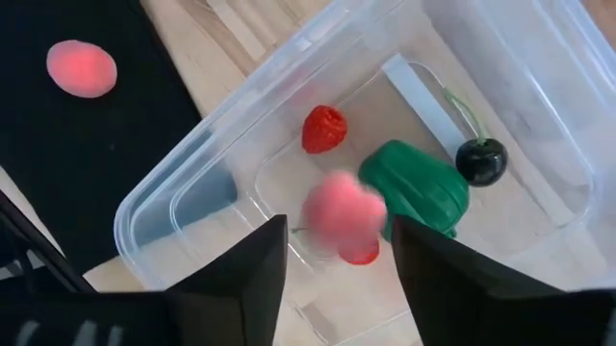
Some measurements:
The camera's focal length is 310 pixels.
Input: Seen from the camera, does reaching the small red strawberry at column 323, row 131 from its left put the hand between the dark cherry at column 482, row 159 and the small red strawberry at column 323, row 131? Answer in JSON.
Output: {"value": "no"}
Input: If the small red strawberry at column 323, row 131 tows the dark cherry at column 482, row 159 behind it, which way is the pair heading in the image, right or left? Answer in JSON.
Output: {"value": "left"}
